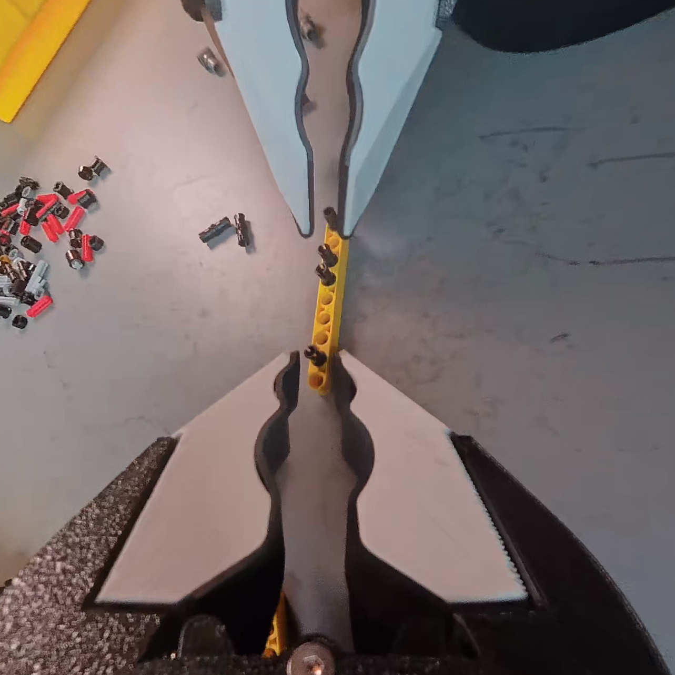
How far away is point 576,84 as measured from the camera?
17.2 cm

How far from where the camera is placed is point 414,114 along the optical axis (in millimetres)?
195

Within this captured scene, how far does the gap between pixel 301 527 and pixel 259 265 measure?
4.45 inches

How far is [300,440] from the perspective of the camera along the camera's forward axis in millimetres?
155

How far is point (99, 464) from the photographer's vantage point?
18.3 cm

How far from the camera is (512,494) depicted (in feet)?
0.26

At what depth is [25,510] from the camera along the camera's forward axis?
0.619ft

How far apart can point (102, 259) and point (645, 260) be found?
243mm

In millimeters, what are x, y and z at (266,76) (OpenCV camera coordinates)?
(-22, -76, 140)

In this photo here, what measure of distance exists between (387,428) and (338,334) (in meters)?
0.07

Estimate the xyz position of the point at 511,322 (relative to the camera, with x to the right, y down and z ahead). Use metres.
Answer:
(0.058, -0.003, 0.146)

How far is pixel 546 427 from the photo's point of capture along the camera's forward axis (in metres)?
0.13

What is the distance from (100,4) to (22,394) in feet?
0.94

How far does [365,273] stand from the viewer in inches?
6.81

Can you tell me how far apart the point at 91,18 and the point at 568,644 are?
0.43 m

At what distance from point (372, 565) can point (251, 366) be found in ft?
0.39

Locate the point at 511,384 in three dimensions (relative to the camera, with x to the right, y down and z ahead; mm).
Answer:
(56, 17, 137)

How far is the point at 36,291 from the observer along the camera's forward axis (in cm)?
23.9
